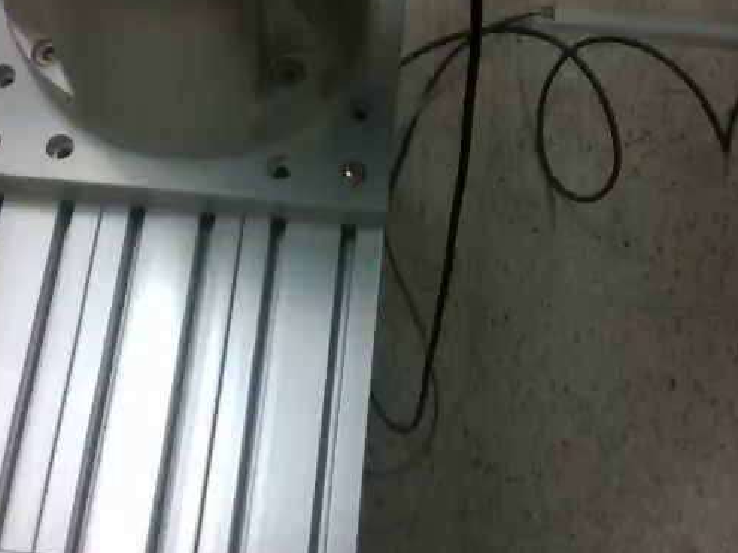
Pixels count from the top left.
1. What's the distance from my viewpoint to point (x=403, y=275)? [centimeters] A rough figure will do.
119 cm
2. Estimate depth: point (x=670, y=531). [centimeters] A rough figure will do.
111 cm
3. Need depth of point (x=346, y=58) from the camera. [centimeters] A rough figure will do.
37 cm
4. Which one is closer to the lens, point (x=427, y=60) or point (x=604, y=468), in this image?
point (x=604, y=468)
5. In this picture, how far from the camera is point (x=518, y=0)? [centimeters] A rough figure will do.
134 cm
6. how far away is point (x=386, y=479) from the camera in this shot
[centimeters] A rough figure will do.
111 cm
